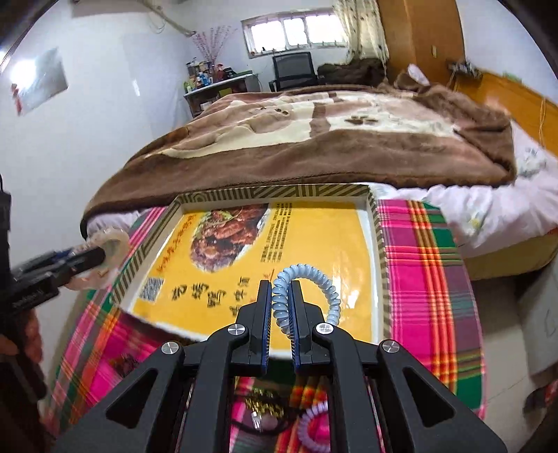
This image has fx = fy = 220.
- The spot at pixel (248,399) is how far from the camera?
- Somewhere near 15.0 cm.
- So how far away from us is the yellow tray located at (375,228) in this picture?
- Its depth is about 23.4 cm.
- Not the pixel distance, the real one: how far is the spot at pixel (249,256) from the spot at pixel (325,92)?
- Approximately 151.1 cm.
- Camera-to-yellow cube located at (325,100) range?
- The camera can't see the yellow cube from here.
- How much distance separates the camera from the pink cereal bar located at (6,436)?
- I can't find the pink cereal bar in this picture.
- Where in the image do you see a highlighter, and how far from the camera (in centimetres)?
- The camera can't see the highlighter from here.
